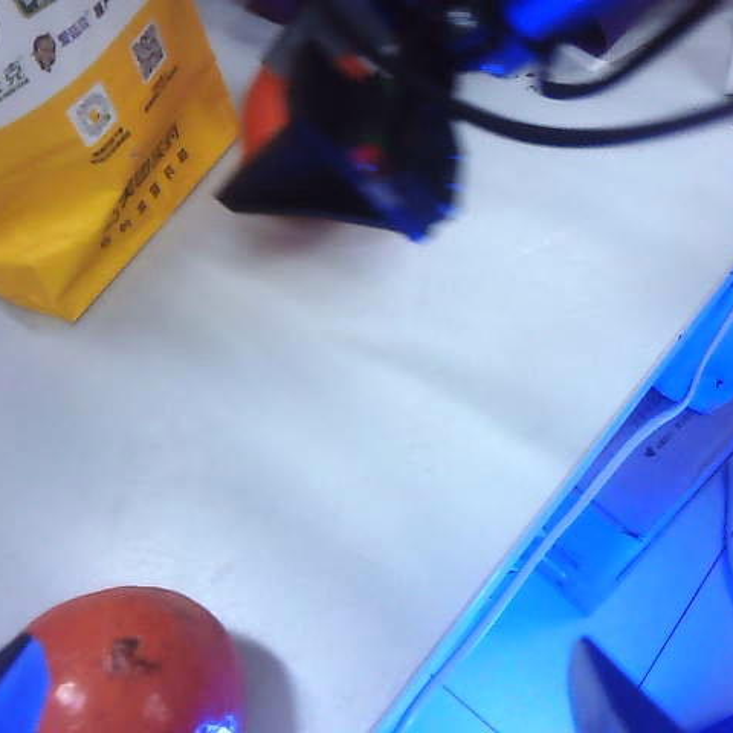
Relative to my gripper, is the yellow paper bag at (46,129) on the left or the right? left
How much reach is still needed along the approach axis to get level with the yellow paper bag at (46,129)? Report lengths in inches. 8.4
